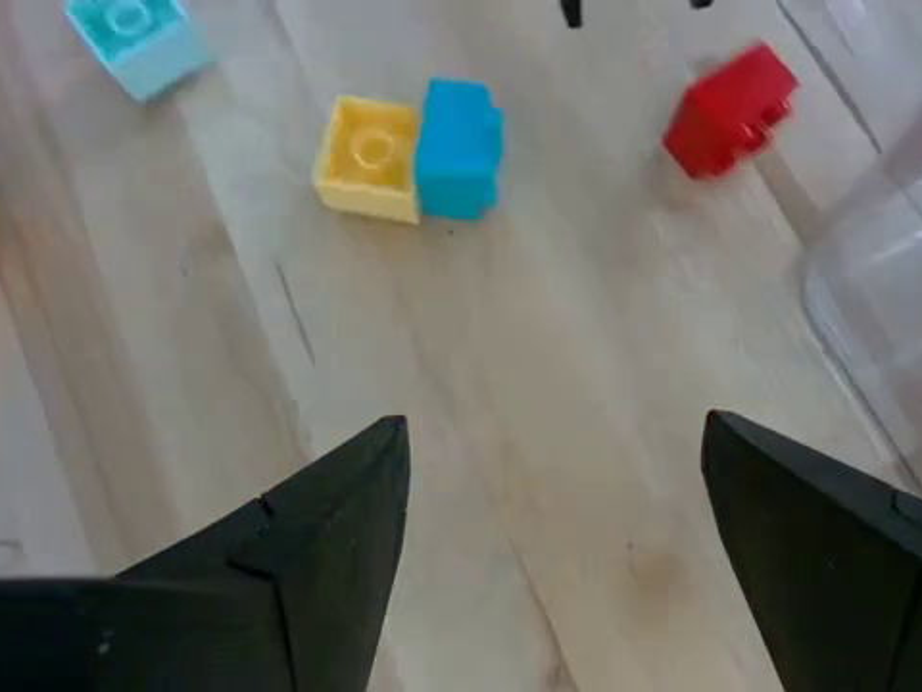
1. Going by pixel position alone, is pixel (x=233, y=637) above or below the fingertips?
In the picture, pixel (x=233, y=637) is below the fingertips.
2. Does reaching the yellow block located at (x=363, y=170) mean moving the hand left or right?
Left.
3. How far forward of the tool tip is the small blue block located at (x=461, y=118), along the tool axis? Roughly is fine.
That'd be 11 cm.
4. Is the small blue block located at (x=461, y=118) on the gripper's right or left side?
Left, judging by the image.
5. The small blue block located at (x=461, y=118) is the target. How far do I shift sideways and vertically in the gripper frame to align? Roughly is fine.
It's 3 cm left and 5 cm up in the gripper's frame.
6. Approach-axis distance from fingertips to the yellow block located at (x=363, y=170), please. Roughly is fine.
11 cm forward.
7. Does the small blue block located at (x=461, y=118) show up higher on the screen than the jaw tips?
Yes.
